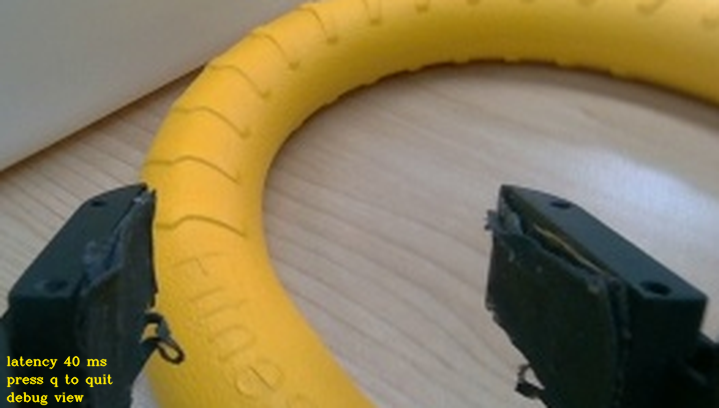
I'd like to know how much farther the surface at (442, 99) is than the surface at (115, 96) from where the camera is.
3.8 cm

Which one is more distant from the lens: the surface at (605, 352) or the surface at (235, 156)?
the surface at (235, 156)

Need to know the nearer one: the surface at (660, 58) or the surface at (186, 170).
the surface at (186, 170)

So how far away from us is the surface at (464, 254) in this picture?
20.9 cm

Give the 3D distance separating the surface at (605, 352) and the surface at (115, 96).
21.4 cm

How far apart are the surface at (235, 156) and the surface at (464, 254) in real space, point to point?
8.4 cm

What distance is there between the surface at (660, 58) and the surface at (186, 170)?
21.0 cm

